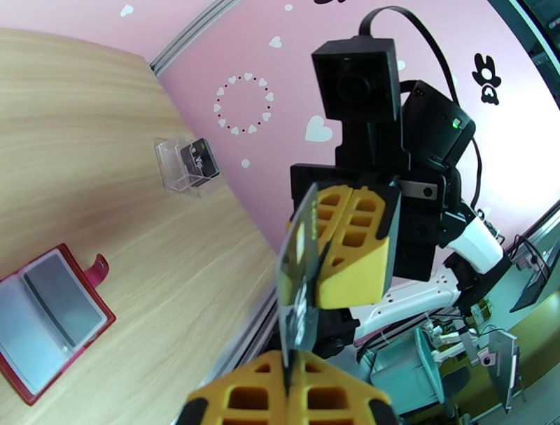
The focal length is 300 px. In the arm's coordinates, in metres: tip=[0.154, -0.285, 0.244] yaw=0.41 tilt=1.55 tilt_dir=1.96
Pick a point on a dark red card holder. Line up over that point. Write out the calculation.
Dark red card holder: pixel (53, 326)
Where the gripper would land: (84, 418)
Offset right in the picture ≈ -0.065 m
Offset up in the picture ≈ 0.063 m
Picture right, in the arm's axes = (cos(yaw), sin(yaw)) = (cos(0.41), sin(0.41)) = (0.917, 0.399)
Picture up, in the arm's axes = (-sin(yaw), cos(yaw)) = (-0.399, 0.917)
Move = offset right * picture right + offset up * picture up = -0.065 * (0.917, 0.399) + 0.063 * (-0.399, 0.917) = (-0.085, 0.032) m
Goal = tip + move = (0.154, -0.285) + (-0.085, 0.032) = (0.069, -0.253) m
Distance to move = sqrt((-0.085)^2 + 0.032^2) = 0.091 m
Lined up to begin with (within 0.02 m)? 0.091 >= 0.02, so no
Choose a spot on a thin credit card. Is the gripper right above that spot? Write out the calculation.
Thin credit card: pixel (298, 280)
Where the gripper would land: (84, 418)
Offset right in the picture ≈ -0.015 m, ignoring height (the point only appears right of the landing spot because of the viewpoint)
Offset up in the picture ≈ 0.018 m
Picture right, in the arm's axes = (cos(yaw), sin(yaw)) = (cos(0.41), sin(0.41)) = (0.917, 0.399)
Picture up, in the arm's axes = (-sin(yaw), cos(yaw)) = (-0.399, 0.917)
Move = offset right * picture right + offset up * picture up = -0.015 * (0.917, 0.399) + 0.018 * (-0.399, 0.917) = (-0.021, 0.011) m
Goal = tip + move = (0.154, -0.285) + (-0.021, 0.011) = (0.133, -0.274) m
Distance to move = sqrt((-0.021)^2 + 0.011^2) = 0.024 m
Lined up (within 0.02 m)? 0.024 >= 0.02, so no
